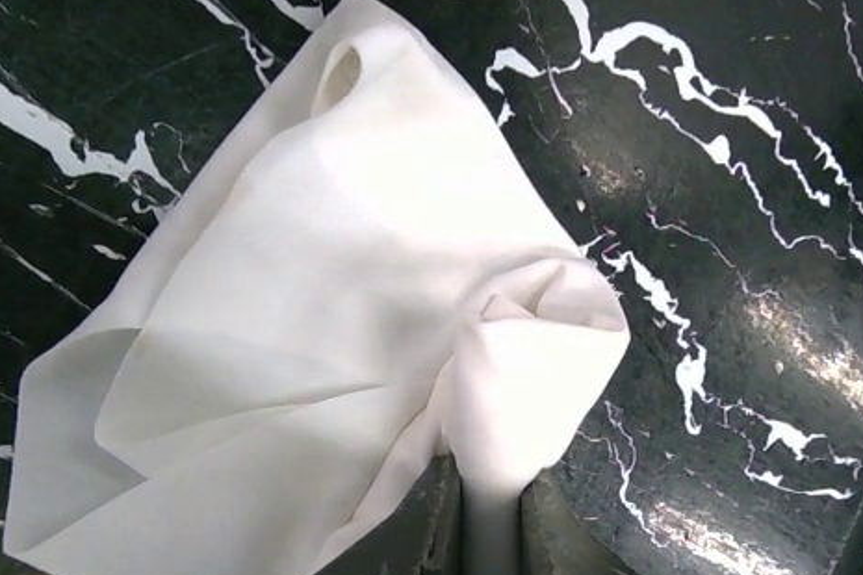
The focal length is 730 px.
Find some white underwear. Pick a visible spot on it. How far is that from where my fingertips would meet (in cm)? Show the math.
Where the fingertips would meet: at (494, 479), depth ~ 14.9 cm
White underwear: at (334, 342), depth ~ 13.9 cm
Ahead = object depth - fingertip depth = 13.9 - 14.9 = -1.0 cm
Right of the fingertips ~ -3.0 cm
Down from the fingertips ~ -2.8 cm
Total distance = sqrt(ahead**2 + right**2 + down**2) = sqrt((-1.0)**2 + (-3.0)**2 + (-2.8)**2) = 4.2 cm
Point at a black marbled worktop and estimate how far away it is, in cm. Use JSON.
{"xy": [780, 212], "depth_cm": 19.1}
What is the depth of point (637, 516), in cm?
18.2
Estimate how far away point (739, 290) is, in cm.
18.8
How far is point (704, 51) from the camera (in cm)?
17.6
